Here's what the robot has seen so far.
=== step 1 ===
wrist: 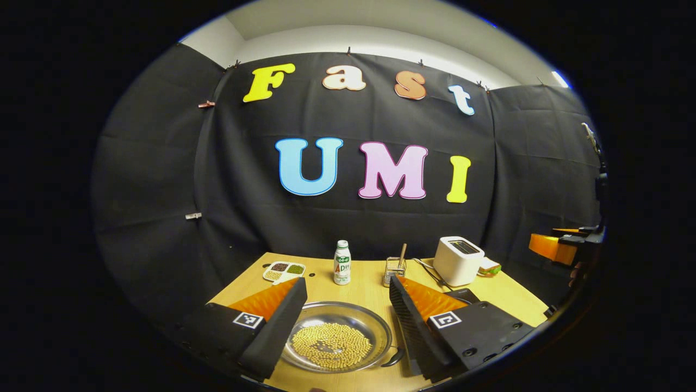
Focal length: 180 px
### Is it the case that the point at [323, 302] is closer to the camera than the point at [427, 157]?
Yes

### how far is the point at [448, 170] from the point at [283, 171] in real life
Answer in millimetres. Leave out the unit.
858

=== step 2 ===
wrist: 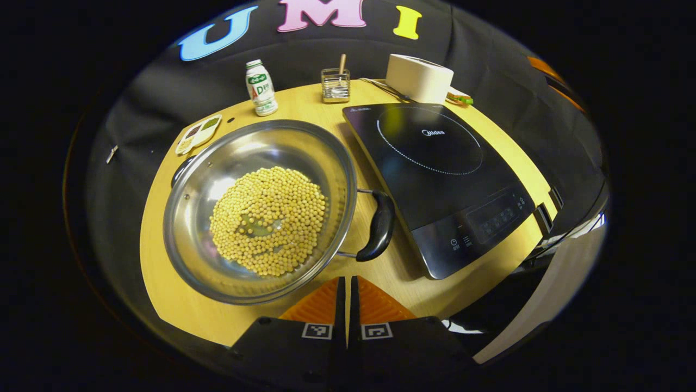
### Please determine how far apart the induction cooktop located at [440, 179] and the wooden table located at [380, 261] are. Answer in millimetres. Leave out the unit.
143

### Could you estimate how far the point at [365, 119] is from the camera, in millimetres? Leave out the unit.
276

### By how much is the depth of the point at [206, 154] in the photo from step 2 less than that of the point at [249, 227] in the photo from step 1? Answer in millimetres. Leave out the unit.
607

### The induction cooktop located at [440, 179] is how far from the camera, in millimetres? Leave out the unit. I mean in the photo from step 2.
207

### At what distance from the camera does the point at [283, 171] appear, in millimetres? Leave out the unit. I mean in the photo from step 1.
793

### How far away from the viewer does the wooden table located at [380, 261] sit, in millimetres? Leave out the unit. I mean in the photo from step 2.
197

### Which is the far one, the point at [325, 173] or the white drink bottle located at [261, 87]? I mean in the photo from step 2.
white drink bottle located at [261, 87]

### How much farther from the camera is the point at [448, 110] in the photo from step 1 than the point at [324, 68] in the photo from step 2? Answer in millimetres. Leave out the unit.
328

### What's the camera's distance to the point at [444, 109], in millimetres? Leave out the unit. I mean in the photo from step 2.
314

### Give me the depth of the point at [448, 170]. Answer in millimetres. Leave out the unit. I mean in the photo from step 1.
814

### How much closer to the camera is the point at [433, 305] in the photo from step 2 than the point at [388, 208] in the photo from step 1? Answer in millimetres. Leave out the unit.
683

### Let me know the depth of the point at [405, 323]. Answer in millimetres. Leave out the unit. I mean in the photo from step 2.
60

